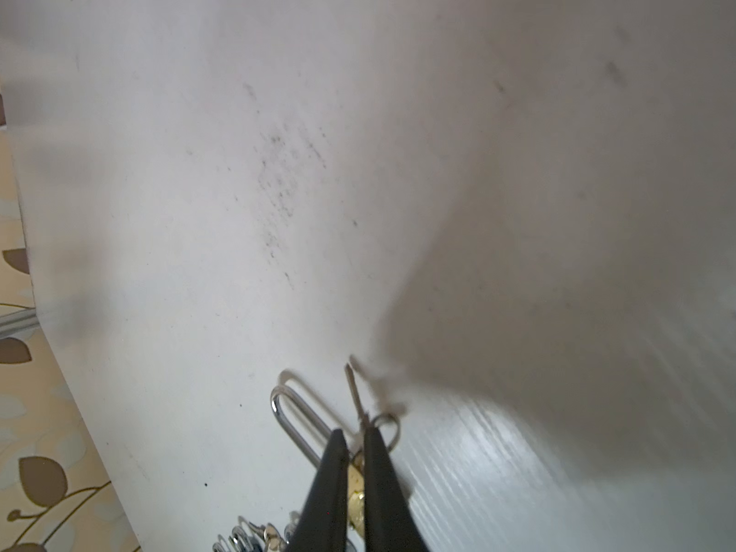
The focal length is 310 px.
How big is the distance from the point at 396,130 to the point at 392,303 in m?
0.050

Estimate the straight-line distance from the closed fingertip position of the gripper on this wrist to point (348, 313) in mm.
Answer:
41

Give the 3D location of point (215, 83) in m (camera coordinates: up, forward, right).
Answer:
(0.076, 0.126, -0.065)

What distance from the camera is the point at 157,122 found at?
0.161 meters

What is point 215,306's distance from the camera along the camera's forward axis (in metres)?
0.174

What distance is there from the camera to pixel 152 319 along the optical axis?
242 mm

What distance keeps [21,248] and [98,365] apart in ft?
1.208

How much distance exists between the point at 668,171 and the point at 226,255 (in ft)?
0.524

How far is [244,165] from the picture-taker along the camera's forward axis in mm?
129

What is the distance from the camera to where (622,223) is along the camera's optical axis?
0.215 ft

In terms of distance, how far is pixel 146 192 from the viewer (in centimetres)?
19.2

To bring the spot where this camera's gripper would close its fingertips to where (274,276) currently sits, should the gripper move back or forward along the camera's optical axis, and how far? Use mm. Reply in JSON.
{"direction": "forward", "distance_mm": 41}

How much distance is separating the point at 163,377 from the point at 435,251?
0.274 metres

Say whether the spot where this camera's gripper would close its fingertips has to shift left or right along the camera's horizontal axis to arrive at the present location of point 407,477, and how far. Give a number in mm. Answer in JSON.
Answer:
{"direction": "right", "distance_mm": 20}

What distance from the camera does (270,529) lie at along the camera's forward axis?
0.208 metres

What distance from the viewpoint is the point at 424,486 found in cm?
11.8

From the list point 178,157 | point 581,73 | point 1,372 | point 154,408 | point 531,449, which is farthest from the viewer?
point 1,372

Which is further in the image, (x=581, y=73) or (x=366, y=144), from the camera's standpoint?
(x=366, y=144)

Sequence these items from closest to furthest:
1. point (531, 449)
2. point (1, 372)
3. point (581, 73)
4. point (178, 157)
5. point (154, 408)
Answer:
point (581, 73) → point (531, 449) → point (178, 157) → point (154, 408) → point (1, 372)

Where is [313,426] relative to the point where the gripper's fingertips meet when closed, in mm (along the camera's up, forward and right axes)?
(-19, 54, -21)

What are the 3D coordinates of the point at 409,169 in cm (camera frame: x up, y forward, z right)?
(2.9, 8.8, 1.2)

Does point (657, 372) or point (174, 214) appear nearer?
point (657, 372)

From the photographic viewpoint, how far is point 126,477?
0.494m

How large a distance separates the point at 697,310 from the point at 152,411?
0.396 m

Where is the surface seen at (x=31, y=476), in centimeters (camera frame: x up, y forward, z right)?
(-37.8, 60.8, -68.2)

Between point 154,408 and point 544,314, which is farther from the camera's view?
point 154,408

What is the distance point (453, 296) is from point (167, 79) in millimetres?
165
